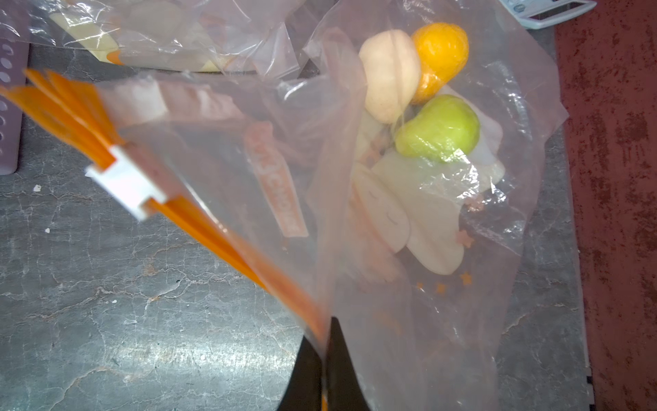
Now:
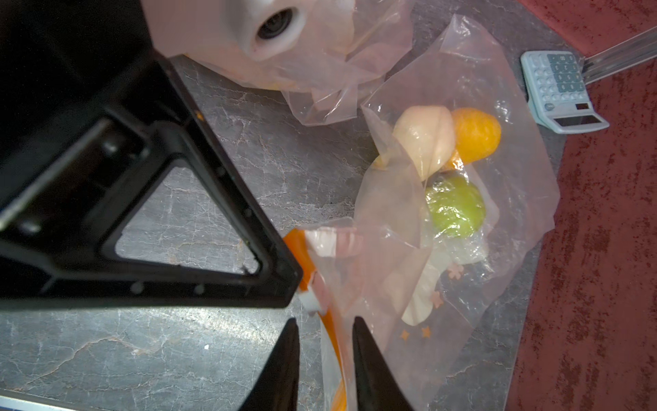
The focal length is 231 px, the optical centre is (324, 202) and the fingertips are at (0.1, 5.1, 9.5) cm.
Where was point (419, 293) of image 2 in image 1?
[442, 237]
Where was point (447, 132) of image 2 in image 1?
[409, 54]
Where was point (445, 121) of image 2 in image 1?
[403, 43]
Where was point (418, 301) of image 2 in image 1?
[443, 246]
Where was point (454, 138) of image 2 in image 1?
[419, 58]
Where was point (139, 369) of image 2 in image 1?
[134, 397]
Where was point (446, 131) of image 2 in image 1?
[407, 52]
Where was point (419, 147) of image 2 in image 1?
[382, 75]
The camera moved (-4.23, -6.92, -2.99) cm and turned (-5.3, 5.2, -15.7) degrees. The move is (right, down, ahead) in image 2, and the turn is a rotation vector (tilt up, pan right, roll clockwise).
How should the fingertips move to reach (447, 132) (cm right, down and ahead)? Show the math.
Same point in image 1: (409, 54)
Lens distortion: small
Corrected for the turn = (409, 54) rotated by (5.3, -5.2, 15.7) degrees = (431, 56)
Disparity in y = 56 - 132 = -76 px
Pixels from centre = 56 - 202 = -146 px
Depth = (focal length · move down - pixels from centre · move ahead) / disparity = (231 · (-6.92) - (-146) · (-2.99)) / (-76) = (-1598.52 - 436.54) / (-76) = -2035.06 / (-76) = 26.8 cm
Right of the camera ≈ 14.3 cm
Down from the camera ≈ -7.6 cm
Offset = (right, down, depth) - fingertips = (14.3, -7.6, 26.8) - (0.1, 5.1, 9.5) = (14.2, -12.7, 17.3) cm
Would closing now pinch that exact spot? no
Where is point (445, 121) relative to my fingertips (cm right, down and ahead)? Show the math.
Same point in image 1: (403, 43)
Lens distortion: small
Corrected for the turn = (403, 43) rotated by (5.3, -5.2, 15.7) degrees = (428, 42)
Disparity in y = 42 - 121 = -79 px
Pixels from centre = 42 - 202 = -160 px
Depth = (focal length · move down - pixels from centre · move ahead) / disparity = (231 · (-6.92) - (-160) · (-2.99)) / (-79) = (-1598.52 - 478.4) / (-79) = -2076.92 / (-79) = 26.3 cm
Right of the camera ≈ 13.8 cm
Down from the camera ≈ -8.6 cm
Offset = (right, down, depth) - fingertips = (13.8, -8.6, 26.3) - (0.1, 5.1, 9.5) = (13.7, -13.7, 16.8) cm
Would closing now pinch that exact spot? no
